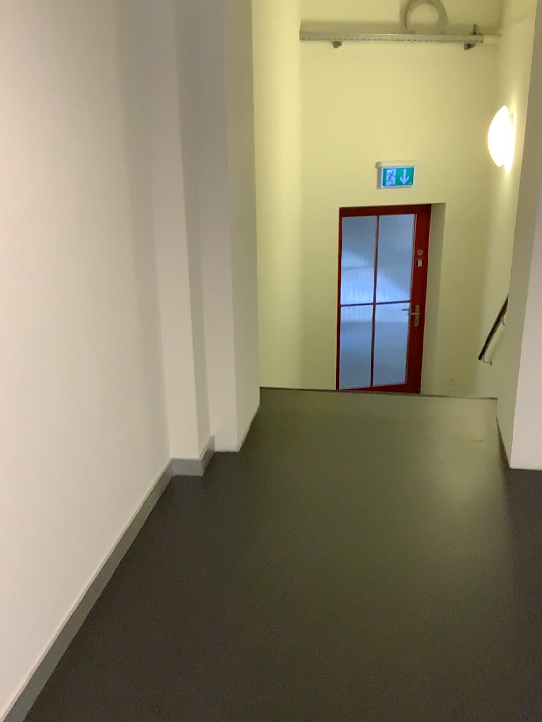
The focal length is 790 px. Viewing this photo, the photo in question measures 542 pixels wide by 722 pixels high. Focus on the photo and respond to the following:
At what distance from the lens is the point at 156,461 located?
10.7 feet

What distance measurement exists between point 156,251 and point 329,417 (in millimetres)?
1361

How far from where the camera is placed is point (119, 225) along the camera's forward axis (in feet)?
9.08

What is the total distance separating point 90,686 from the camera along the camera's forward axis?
2.19 metres

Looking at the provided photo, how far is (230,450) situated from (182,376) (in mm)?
434

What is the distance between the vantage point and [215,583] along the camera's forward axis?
265 centimetres

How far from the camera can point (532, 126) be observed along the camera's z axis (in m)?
3.01

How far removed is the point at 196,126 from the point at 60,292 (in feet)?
3.90

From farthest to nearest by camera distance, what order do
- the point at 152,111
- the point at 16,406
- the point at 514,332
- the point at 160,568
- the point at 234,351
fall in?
the point at 234,351 > the point at 514,332 > the point at 152,111 > the point at 160,568 > the point at 16,406

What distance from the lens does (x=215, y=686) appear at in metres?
2.18

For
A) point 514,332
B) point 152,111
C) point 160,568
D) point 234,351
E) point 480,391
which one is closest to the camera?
point 160,568

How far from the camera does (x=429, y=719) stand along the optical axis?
2.04m

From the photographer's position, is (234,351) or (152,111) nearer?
(152,111)

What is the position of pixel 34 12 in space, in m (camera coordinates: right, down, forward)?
(-0.60, -0.89, 2.06)

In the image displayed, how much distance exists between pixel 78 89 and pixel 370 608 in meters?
1.82

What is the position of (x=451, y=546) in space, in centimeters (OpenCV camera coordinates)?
(66, 68, 285)

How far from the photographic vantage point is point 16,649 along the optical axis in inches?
81.9

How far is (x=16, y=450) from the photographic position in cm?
203

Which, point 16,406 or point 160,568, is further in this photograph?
point 160,568

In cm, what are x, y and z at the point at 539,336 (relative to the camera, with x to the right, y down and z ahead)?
(111, -10, 323)

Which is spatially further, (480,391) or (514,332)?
(480,391)

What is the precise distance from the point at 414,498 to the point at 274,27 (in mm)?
3288

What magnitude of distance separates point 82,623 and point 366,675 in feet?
2.91
